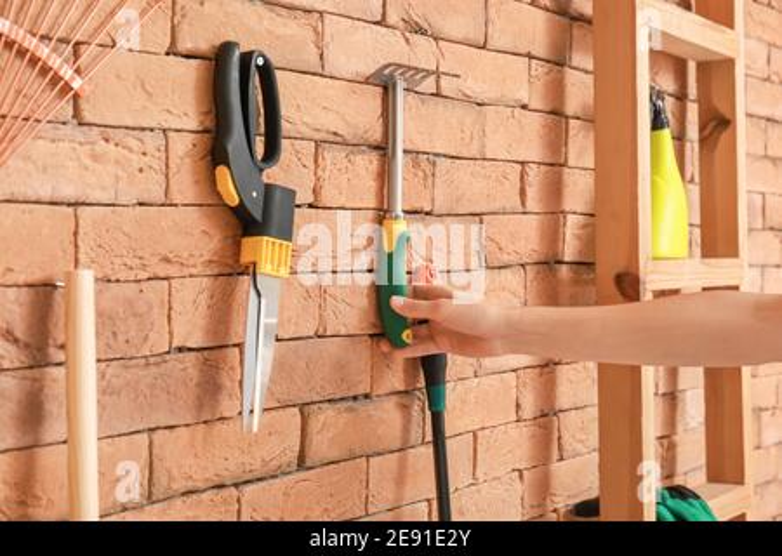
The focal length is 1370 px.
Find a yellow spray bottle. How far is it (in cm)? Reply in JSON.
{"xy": [666, 190], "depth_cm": 147.5}
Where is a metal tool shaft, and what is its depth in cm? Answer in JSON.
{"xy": [395, 145], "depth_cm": 127.5}
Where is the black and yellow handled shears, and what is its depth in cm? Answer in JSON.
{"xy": [254, 205], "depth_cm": 115.9}
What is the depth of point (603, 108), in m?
1.396
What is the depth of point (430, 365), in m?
1.289
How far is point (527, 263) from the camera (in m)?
1.424
